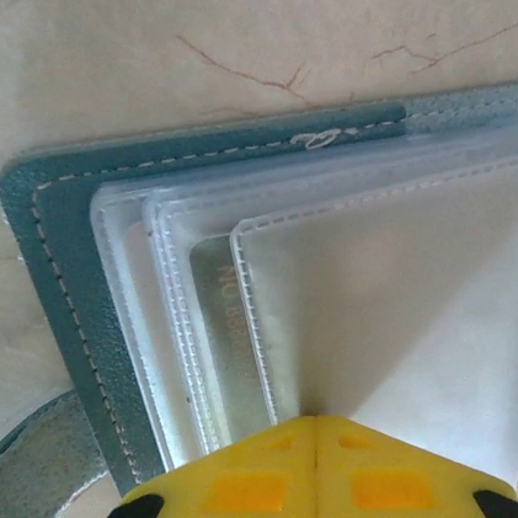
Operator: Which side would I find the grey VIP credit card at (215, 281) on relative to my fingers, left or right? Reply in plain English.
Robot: To line up with the grey VIP credit card at (215, 281), the gripper must shift left.
